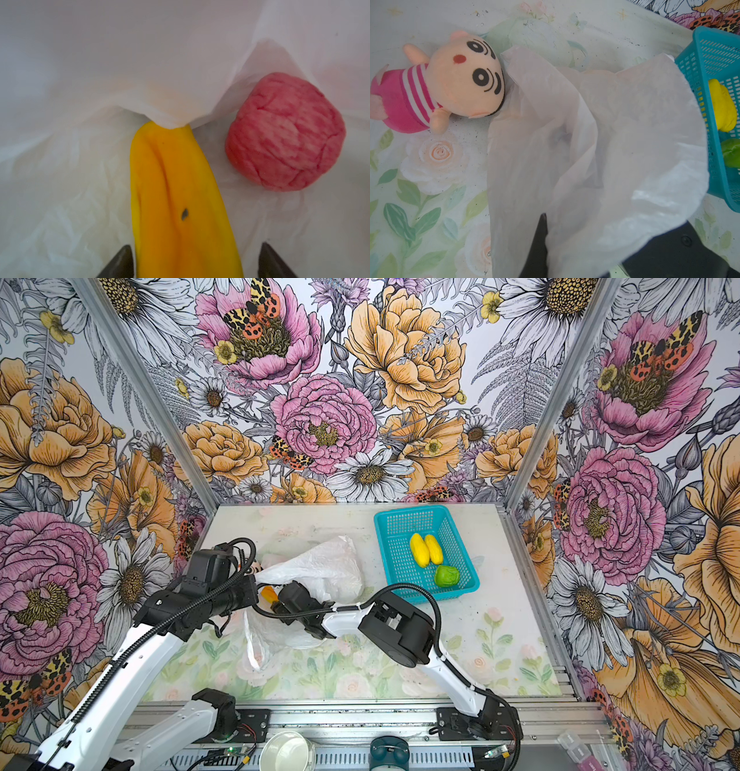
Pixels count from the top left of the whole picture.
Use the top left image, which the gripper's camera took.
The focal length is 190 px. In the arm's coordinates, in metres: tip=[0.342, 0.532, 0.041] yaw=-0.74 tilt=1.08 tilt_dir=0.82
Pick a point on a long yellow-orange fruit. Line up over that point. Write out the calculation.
Long yellow-orange fruit: at (179, 200)
Going straight down, the gripper lands at: (197, 252)
Offset right in the picture: about -0.010 m
Offset up in the picture: about 0.021 m
Picture right, in the arm's axes = (cos(yaw), sin(yaw)) = (cos(-0.74), sin(-0.74)) = (0.738, -0.674)
Picture up, in the arm's axes = (-sin(yaw), cos(yaw)) = (0.674, 0.738)
Move = offset right * picture right + offset up * picture up = -0.010 * (0.738, -0.674) + 0.021 * (0.674, 0.738) = (0.007, 0.022) m
Target = tip + move = (0.342, 0.532) + (0.007, 0.022) = (0.349, 0.554) m
Length of the move = sqrt(0.007^2 + 0.022^2) = 0.023 m
Lined up before the move (within 0.02 m)? 0.023 >= 0.02, so no
